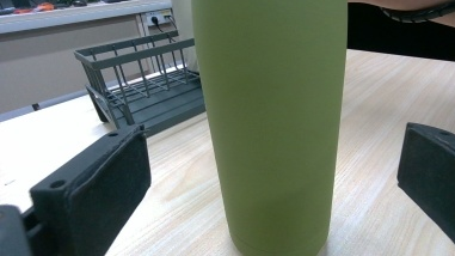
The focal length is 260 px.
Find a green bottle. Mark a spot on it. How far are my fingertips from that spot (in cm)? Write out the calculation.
Where the fingertips would meet: at (275, 129), depth ≈ 11.4 cm
Green bottle: at (271, 105), depth ≈ 10.2 cm
Forward = object depth - fingertip depth = 10.2 - 11.4 = -1.2 cm
Right of the fingertips ≈ -0.2 cm
Down from the fingertips ≈ -1.0 cm
Straight-line distance = sqrt(forward^2 + right^2 + down^2) = sqrt((-1.2)^2 + (-0.2)^2 + (-1.0)^2) = 1.6 cm
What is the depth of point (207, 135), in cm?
31.2
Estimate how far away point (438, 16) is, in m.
0.240
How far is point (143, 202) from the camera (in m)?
0.222
